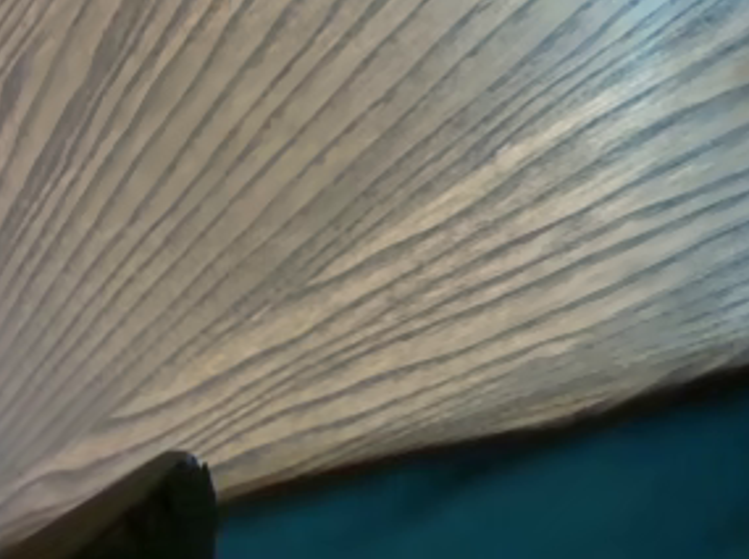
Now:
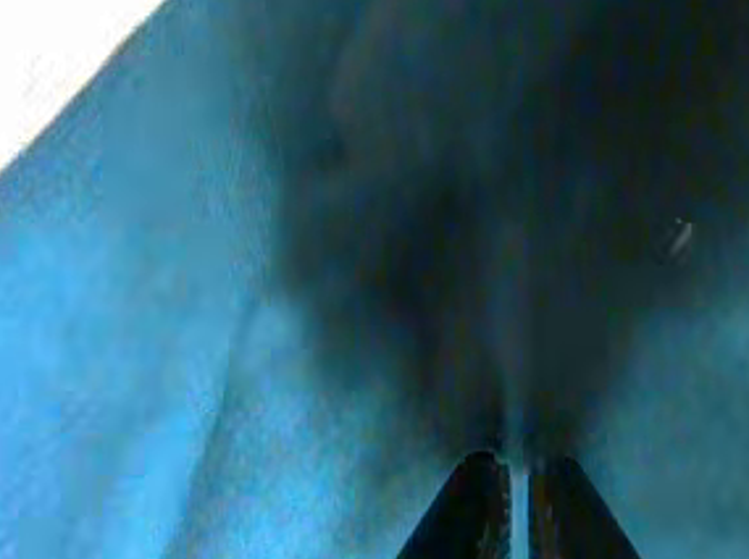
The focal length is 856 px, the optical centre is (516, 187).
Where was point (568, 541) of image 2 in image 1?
on the gripper
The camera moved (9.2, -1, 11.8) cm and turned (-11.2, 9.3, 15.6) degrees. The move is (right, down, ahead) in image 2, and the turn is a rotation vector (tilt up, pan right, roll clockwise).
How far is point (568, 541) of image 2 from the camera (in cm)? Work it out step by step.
Match in image 1: it moves with the camera, so can't triangulate
Estimated depth ≈ 7.0 cm
